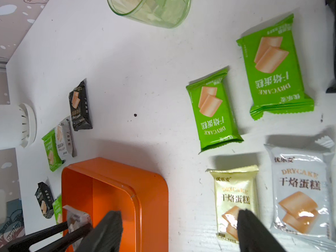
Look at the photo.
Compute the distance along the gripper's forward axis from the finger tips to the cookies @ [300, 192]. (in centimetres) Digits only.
5.8
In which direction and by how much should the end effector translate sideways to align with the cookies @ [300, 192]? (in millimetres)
right by 106
